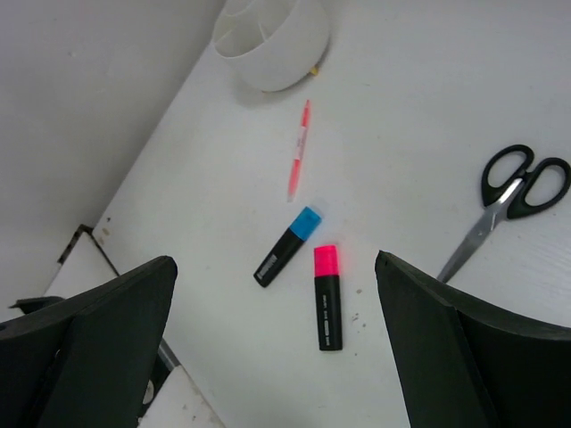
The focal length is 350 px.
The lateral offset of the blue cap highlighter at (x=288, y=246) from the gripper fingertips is 8 millimetres right.
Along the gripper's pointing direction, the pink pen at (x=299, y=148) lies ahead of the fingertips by 278 millimetres.
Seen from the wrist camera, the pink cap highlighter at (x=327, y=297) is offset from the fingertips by 46 millimetres right.
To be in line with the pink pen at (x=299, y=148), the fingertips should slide 22 millimetres right.
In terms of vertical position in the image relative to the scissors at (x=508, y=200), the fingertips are further down.
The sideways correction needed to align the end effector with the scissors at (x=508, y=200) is 195 millimetres right.
